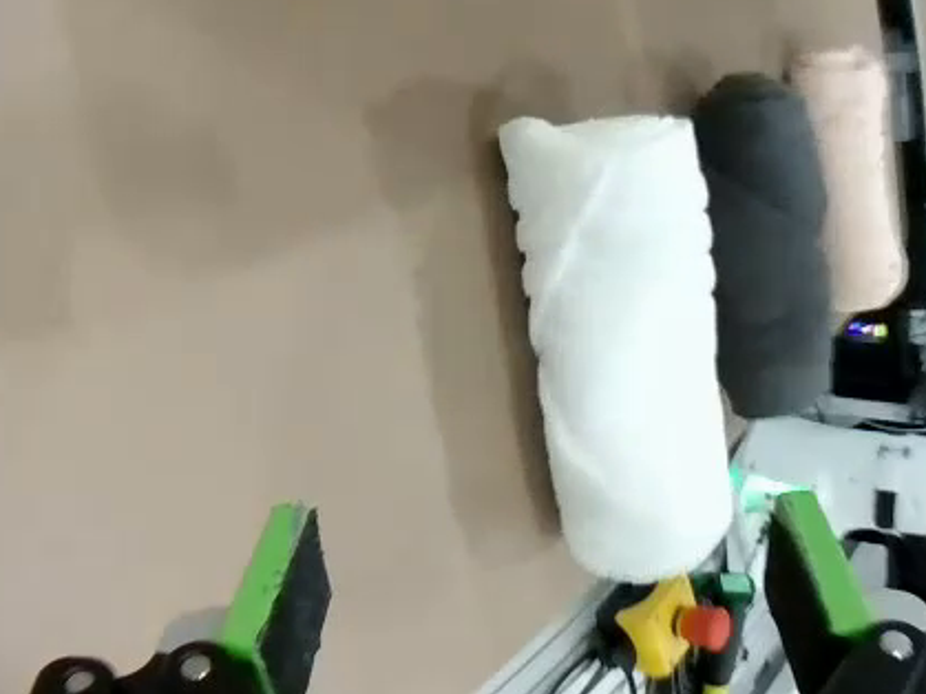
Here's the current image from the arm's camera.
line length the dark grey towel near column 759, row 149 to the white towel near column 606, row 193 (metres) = 0.17
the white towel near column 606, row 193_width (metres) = 0.08
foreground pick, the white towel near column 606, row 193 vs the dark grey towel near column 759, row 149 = white towel
